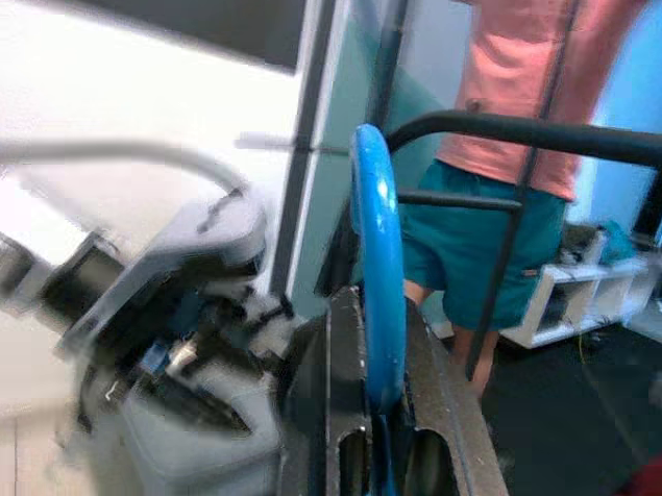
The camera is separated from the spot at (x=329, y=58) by 113.0 centimetres.
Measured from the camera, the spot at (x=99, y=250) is 25.0 centimetres away.
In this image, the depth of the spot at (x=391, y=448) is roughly 6.9 centimetres.
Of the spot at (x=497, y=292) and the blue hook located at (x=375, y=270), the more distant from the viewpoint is the spot at (x=497, y=292).
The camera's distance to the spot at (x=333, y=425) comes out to 6.6 centimetres.
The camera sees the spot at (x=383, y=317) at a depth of 6.4 centimetres.
